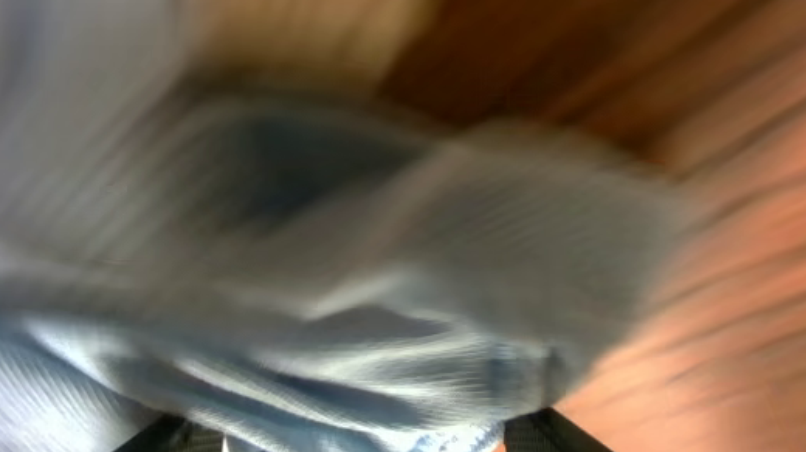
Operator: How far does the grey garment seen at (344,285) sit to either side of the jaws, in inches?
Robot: left: 0.1 in
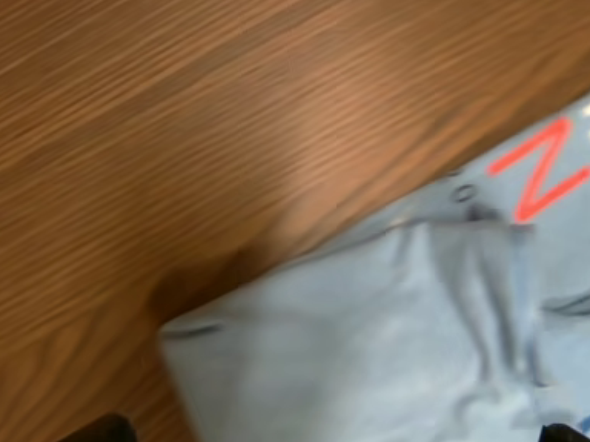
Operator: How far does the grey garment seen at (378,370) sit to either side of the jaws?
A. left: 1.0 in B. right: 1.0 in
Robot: B.
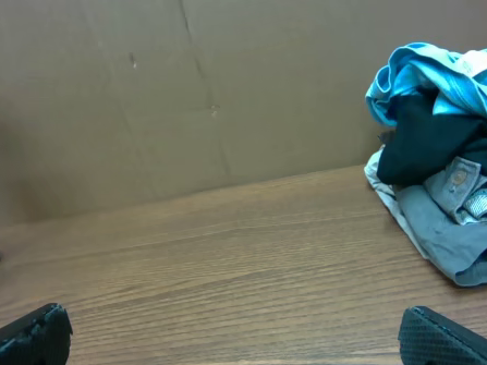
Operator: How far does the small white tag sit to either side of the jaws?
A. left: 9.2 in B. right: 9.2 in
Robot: B.
